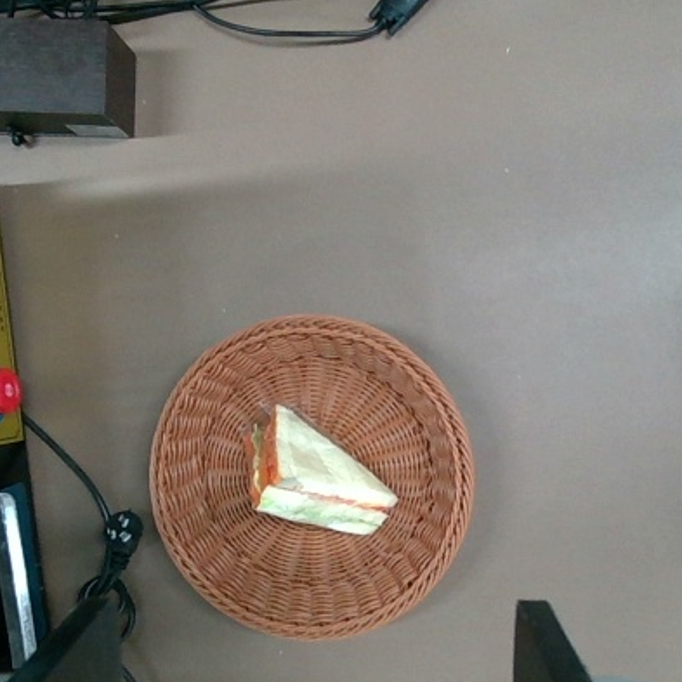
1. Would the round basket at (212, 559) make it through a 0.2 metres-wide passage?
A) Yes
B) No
B) No
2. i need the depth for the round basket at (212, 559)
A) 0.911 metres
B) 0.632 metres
B) 0.632 metres
